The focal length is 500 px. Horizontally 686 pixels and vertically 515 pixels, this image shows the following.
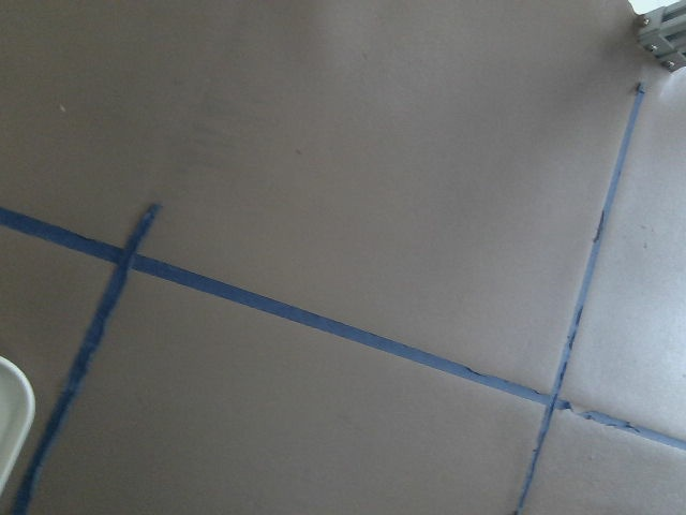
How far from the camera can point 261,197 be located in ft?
1.130

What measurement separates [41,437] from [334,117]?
0.280 meters

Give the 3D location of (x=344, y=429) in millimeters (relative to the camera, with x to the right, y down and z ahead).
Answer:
(1, 129, 379)

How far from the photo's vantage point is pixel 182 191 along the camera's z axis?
0.322 m

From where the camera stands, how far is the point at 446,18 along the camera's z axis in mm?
407

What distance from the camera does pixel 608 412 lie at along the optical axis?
1.687ft

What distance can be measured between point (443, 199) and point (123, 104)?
0.246 m

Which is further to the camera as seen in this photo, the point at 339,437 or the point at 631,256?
the point at 631,256

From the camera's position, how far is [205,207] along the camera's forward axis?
1.077 feet

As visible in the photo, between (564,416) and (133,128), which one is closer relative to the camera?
(133,128)

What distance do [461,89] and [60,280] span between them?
0.330m

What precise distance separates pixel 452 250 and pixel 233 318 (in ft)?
0.626

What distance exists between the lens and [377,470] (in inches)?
15.50

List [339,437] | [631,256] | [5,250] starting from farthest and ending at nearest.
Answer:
[631,256], [339,437], [5,250]

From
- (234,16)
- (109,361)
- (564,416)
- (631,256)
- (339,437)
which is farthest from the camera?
(631,256)

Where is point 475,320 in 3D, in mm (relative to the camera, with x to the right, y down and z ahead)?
(114, 52, 432)

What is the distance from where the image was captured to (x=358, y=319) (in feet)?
1.252

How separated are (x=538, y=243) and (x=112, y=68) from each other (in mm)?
372

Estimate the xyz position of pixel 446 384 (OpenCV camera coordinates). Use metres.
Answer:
(0.087, 0.105, 0.420)

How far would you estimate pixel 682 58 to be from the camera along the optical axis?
0.512 m

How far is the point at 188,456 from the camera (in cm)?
32.9

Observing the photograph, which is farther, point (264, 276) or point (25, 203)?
point (264, 276)

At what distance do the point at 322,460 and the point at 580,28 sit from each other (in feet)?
1.493
